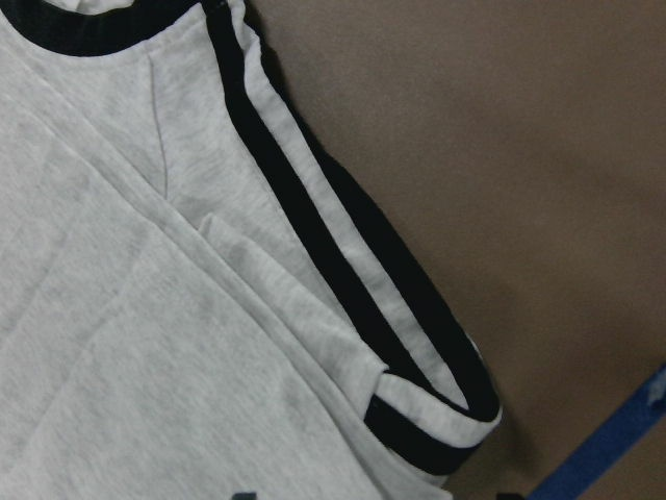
Compute the depth of pixel (96, 174) in camera coordinates. A rough figure will do. Approximately 8 inches.
How far back from the lens is pixel (383, 54)? A rough figure will do. About 7 inches.
Range to pixel (181, 318)? A rough figure will do. I'd say 8 inches.
